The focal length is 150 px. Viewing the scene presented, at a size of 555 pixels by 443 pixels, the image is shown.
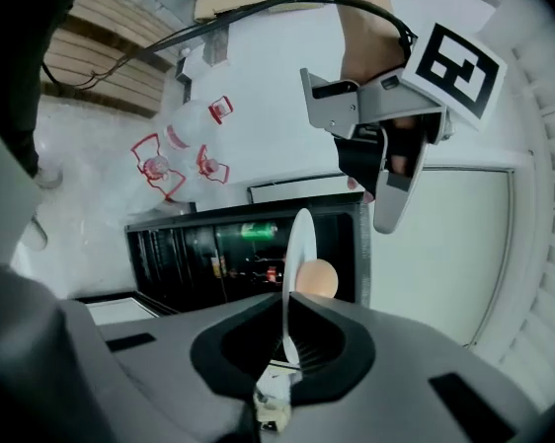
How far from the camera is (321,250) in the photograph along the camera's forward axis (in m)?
0.580

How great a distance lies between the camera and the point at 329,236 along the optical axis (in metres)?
0.563

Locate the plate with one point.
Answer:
(299, 259)

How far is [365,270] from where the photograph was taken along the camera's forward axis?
267mm

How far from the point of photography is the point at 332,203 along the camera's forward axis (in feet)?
0.884

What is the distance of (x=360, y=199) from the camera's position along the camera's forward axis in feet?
0.821

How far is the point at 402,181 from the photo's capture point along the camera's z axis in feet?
0.321

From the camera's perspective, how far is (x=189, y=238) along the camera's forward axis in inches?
27.41

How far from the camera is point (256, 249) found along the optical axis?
60.3cm

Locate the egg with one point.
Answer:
[316, 279]
